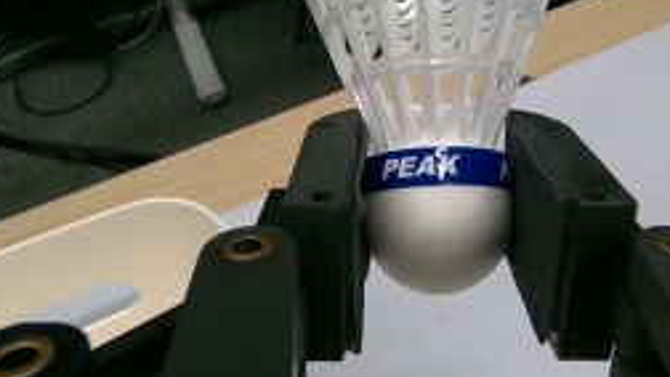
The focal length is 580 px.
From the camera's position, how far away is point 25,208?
54.83 inches

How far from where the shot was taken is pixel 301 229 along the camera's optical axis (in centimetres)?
7.7

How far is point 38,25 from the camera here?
1.747 meters

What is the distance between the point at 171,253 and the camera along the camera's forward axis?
25.4 cm

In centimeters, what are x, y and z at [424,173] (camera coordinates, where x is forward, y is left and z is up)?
(8.3, -1.3, 0.2)

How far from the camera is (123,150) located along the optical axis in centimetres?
145.4

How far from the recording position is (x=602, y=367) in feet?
1.010

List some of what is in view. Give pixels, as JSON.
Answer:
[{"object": "shuttlecock", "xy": [434, 67]}]

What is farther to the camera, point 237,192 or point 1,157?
point 1,157

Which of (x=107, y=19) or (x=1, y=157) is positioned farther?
(x=107, y=19)

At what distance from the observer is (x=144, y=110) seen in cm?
153.5

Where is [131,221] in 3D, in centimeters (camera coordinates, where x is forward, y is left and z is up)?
(23.8, 7.9, -1.3)

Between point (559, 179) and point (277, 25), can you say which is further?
point (277, 25)

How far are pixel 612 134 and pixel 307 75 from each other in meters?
1.194

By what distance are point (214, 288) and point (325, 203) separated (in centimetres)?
1.9

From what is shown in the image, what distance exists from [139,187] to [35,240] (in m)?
0.250

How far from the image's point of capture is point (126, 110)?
5.070ft

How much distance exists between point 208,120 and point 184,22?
1.300 feet
